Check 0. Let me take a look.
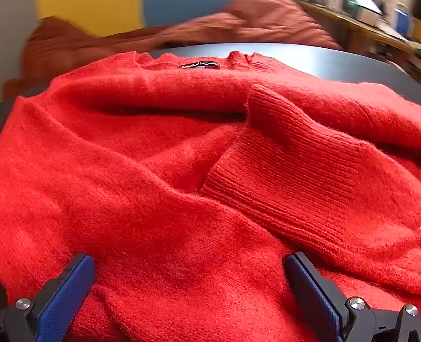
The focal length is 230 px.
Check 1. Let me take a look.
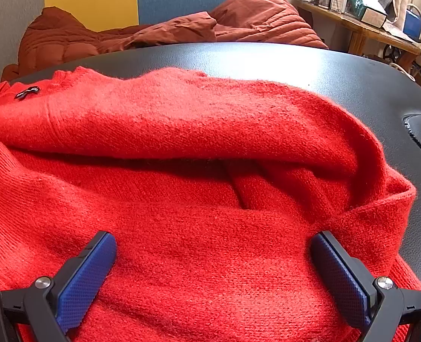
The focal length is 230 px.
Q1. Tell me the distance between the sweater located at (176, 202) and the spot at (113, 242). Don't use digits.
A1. forty-two millimetres

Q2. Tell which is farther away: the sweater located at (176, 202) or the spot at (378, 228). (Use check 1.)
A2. the sweater located at (176, 202)

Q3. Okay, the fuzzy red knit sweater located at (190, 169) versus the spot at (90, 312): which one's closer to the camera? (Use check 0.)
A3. the spot at (90, 312)

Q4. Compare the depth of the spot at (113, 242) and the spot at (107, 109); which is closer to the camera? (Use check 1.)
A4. the spot at (113, 242)

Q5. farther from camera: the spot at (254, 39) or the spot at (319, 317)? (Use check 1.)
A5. the spot at (254, 39)

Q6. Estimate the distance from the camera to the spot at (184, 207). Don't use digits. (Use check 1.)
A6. one hundred twenty-one millimetres

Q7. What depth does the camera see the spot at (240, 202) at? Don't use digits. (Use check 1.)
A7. one hundred thirty millimetres

